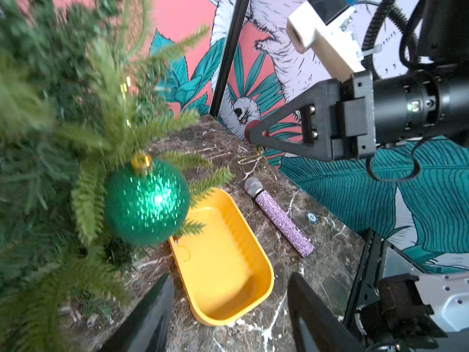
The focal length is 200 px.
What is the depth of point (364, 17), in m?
0.488
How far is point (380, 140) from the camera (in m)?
0.170
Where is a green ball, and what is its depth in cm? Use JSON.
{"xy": [147, 202], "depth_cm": 11.6}
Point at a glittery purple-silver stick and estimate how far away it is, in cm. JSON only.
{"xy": [258, 193], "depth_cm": 56.1}
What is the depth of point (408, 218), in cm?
57.0
